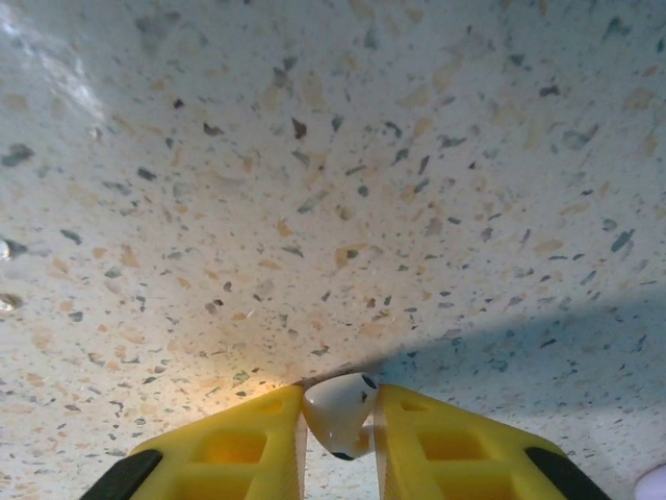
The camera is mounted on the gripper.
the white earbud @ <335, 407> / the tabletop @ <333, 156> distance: 5.3 cm.
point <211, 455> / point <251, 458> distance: 0.7 cm.
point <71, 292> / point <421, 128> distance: 6.0 cm.
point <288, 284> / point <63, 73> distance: 4.3 cm.
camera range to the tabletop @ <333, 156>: 5.7 cm.
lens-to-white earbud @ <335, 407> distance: 8.4 cm.
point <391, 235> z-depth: 6.7 cm.
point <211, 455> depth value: 7.0 cm.
